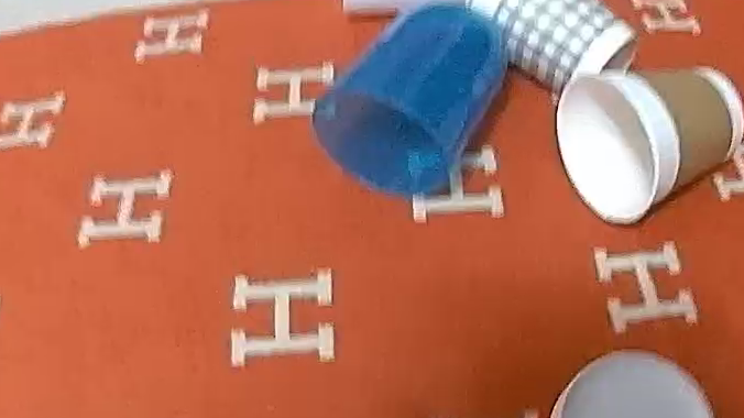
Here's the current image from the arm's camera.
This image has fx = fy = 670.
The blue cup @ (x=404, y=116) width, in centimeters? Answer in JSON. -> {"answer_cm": 7.2}
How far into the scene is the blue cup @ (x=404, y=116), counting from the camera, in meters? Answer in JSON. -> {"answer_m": 0.328}
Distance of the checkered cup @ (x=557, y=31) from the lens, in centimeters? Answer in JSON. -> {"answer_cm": 36.7}
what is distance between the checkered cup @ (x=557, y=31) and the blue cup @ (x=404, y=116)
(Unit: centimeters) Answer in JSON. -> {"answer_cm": 11.9}
